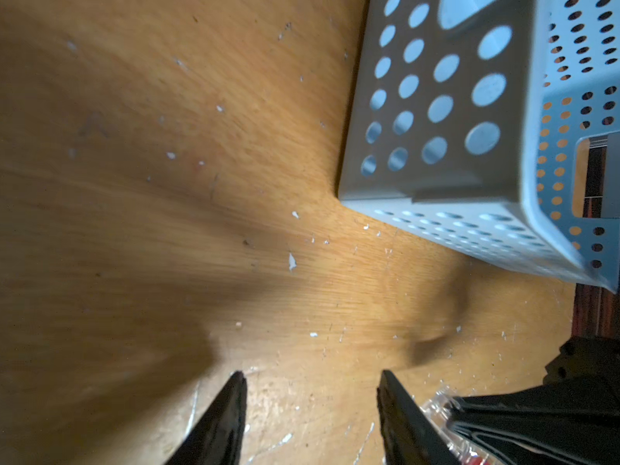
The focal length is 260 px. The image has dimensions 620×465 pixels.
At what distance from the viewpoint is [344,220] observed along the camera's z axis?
0.14m

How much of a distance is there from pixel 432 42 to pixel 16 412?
0.578ft

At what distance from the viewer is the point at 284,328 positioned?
12.3 cm

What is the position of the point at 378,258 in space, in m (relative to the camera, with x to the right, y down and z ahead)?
(0.042, 0.015, 0.163)

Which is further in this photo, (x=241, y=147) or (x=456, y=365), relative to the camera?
(x=456, y=365)

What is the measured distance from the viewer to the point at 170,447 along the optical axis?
95 mm

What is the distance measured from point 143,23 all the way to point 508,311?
411 mm

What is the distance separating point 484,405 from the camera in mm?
165

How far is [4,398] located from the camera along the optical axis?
0.223 ft

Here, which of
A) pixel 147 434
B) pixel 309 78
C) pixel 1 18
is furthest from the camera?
pixel 309 78

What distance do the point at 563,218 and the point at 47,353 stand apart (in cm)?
39.2

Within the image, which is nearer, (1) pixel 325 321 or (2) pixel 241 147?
(2) pixel 241 147

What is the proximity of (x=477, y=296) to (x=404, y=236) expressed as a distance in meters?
0.14

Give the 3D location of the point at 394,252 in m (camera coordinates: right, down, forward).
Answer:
(0.056, 0.012, 0.173)

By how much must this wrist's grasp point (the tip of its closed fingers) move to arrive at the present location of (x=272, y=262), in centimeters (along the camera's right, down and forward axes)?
(-1.4, -3.8, 2.2)

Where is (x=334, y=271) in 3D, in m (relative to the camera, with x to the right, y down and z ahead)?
(0.013, 0.020, 0.141)

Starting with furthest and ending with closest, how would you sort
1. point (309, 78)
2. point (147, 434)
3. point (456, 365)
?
point (456, 365) > point (309, 78) > point (147, 434)

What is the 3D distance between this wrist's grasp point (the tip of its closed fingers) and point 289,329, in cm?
3.2

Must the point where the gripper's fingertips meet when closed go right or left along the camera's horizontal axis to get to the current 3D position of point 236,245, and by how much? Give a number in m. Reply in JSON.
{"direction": "left", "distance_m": 0.028}

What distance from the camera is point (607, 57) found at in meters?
0.24

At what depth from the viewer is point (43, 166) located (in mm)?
71

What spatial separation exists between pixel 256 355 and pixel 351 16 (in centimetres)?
16.7

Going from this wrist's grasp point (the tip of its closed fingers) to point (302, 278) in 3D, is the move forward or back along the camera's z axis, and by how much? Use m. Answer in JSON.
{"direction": "forward", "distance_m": 0.033}

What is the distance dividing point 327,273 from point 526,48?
0.11 metres

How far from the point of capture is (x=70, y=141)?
2.91 inches

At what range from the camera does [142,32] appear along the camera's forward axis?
0.273 feet
